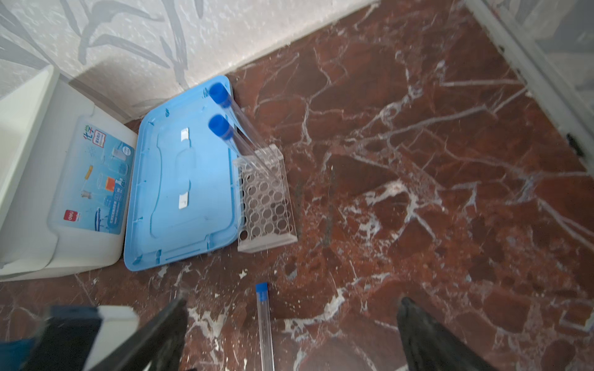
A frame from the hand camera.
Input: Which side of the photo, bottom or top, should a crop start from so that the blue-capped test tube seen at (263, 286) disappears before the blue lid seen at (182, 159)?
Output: bottom
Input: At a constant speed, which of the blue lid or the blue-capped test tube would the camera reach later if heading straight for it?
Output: the blue lid
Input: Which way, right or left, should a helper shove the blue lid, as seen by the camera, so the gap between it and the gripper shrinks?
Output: right
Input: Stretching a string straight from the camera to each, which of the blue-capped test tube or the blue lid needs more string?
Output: the blue lid
